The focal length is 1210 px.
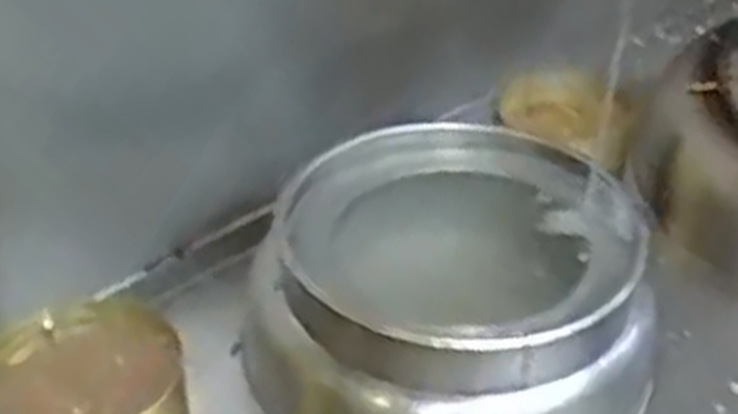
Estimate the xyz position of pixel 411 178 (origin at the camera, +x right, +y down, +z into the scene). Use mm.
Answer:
(40, -26, 1141)

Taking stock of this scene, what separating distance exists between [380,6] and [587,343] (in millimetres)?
572

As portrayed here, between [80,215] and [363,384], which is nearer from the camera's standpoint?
[363,384]

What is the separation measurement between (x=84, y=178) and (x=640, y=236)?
539 millimetres

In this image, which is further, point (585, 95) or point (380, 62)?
point (380, 62)

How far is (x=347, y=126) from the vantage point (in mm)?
1572

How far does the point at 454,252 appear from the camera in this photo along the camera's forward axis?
110.3cm

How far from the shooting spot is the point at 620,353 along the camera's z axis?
112.1 cm

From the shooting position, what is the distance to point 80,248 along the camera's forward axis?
4.029ft

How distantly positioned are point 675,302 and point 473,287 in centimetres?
32.2

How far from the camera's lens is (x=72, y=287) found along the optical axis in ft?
4.043

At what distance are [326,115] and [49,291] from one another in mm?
466

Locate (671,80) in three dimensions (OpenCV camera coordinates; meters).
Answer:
(0.356, -0.150, 1.410)

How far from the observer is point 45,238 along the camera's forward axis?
1206 mm

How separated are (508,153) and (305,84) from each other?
42.8 centimetres

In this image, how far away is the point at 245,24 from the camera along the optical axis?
1467 mm

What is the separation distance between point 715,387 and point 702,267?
0.891ft

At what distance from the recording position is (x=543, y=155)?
1.173m

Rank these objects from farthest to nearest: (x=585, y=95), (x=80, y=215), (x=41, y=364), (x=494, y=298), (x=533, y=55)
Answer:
(x=533, y=55) → (x=585, y=95) → (x=80, y=215) → (x=494, y=298) → (x=41, y=364)

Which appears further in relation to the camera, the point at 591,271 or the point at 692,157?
the point at 692,157

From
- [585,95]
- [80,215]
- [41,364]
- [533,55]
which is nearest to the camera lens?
[41,364]

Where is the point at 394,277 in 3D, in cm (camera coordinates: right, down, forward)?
(2.3, 6.5, 110.8)

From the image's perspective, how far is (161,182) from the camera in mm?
1263
